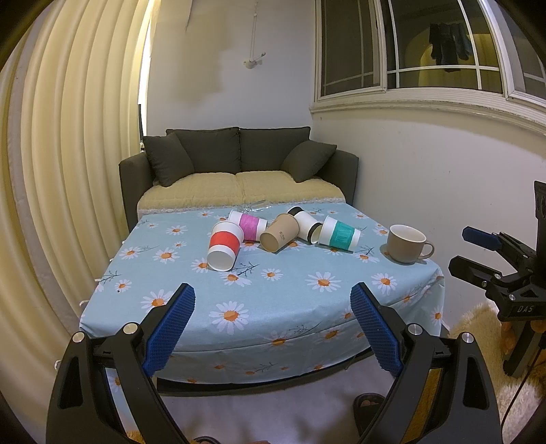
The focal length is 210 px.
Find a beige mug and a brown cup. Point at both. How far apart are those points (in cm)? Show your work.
Beige mug: pixel (406, 242), depth ≈ 40.7 cm
Brown cup: pixel (283, 230), depth ≈ 47.3 cm
Difference across the image ≈ 27.9 cm
Depth difference = 47.3 − 40.7 = 6.6 cm
Total distance = √(difference across the image² + depth difference²) = √(27.9² + 6.6²) = 28.7 cm
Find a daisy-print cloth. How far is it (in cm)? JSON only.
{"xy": [272, 318], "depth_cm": 30.5}
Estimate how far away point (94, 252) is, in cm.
81.0
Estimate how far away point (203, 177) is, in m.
1.196
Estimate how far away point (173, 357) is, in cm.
27.9
